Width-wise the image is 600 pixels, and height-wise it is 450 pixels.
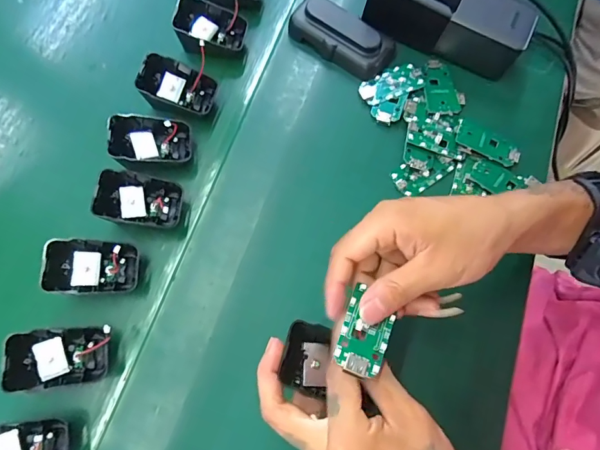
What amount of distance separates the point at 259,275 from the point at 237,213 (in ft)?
0.19

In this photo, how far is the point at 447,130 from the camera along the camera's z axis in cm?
39.6

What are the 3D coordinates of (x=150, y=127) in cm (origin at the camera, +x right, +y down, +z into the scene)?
(-13.8, -9.0, 38.1)

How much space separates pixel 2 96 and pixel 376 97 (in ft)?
1.24

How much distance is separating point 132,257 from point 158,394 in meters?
0.12

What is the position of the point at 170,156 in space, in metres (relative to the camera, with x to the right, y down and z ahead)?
(-0.120, -0.063, 0.380)

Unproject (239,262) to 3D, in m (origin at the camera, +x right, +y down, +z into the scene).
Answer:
(-0.053, 0.033, 0.356)

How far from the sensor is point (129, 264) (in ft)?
1.16

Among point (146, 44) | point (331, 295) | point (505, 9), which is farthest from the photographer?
point (146, 44)

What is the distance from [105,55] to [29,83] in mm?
81

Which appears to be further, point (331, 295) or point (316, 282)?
point (316, 282)

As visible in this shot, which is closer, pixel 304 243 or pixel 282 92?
pixel 304 243

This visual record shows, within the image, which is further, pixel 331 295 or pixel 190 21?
pixel 190 21

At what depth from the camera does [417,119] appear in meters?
0.39

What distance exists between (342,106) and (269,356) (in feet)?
0.83

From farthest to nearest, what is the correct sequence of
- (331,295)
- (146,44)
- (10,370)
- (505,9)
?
(146,44)
(505,9)
(10,370)
(331,295)

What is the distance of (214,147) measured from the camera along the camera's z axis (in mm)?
404

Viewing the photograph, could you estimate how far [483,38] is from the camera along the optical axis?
0.39 meters

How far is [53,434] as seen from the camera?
312 mm

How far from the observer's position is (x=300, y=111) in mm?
403

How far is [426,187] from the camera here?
38.3 centimetres

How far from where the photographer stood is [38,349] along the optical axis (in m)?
0.32

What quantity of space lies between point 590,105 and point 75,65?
0.79 meters
